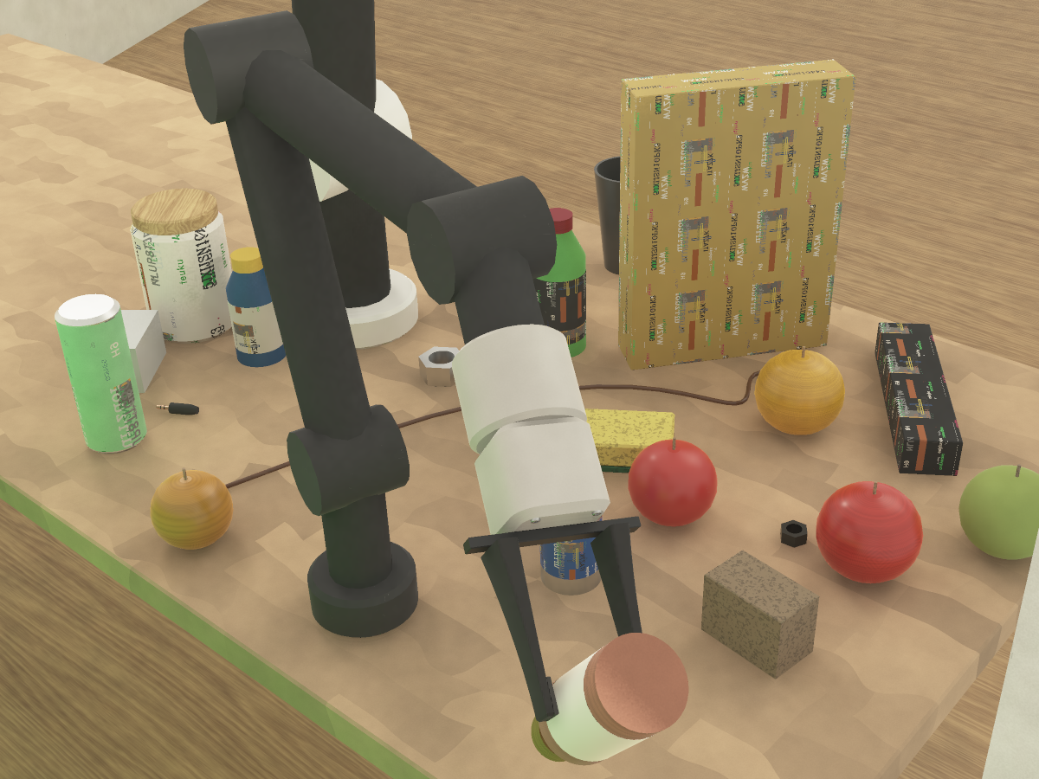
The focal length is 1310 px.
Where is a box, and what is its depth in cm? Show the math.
Position in the image: (730, 210)
Edge pixels: (735, 357), (738, 69)
Size in pixels = sqrt((738 - 735)^2 + (357 - 69)^2) = 288 px
Actual size ≈ 27.2 cm
Depth = focal length * actual size / size in pixels = 1310 * 27.2 / 288 = 123.7 cm
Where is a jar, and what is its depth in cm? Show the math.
Position in the image: (183, 263)
Edge pixels: (171, 190), (196, 342)
Size in pixels = sqrt((196 - 171)^2 + (342 - 190)^2) = 154 px
Actual size ≈ 15.1 cm
Depth = focal length * actual size / size in pixels = 1310 * 15.1 / 154 = 128.4 cm
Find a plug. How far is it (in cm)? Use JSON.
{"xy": [180, 408], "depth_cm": 118.6}
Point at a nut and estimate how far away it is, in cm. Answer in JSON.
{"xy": [793, 533], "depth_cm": 100.3}
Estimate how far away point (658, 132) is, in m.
1.114
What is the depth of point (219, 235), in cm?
127.1
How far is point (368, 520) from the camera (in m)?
0.898
